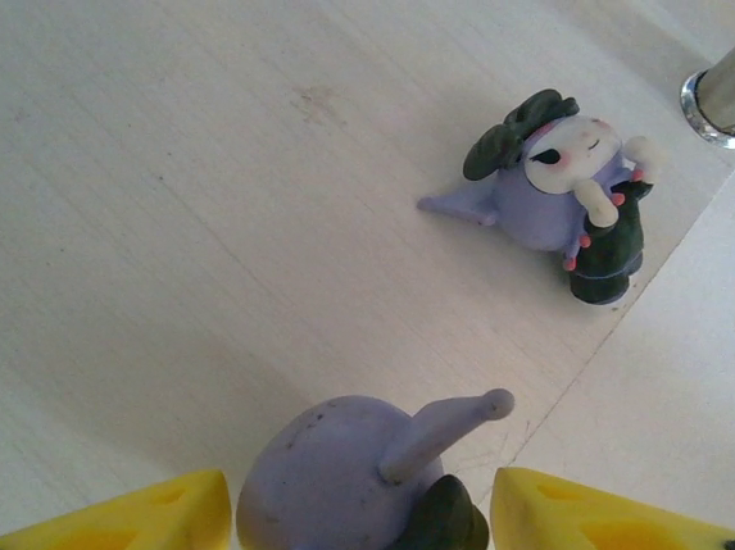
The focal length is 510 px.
- To crop the lilac-backed figurine at pixel (x=549, y=173) out of this picture while leaving the metal leg at pixel (x=724, y=95) in, which edge, left or right, should the crop come from?
- Left
- One person says the metal leg at pixel (x=724, y=95) is left of the lilac-backed figurine at pixel (x=549, y=173) in the camera view; another says right. Which word did the mistaken person use: left or right?
- Left
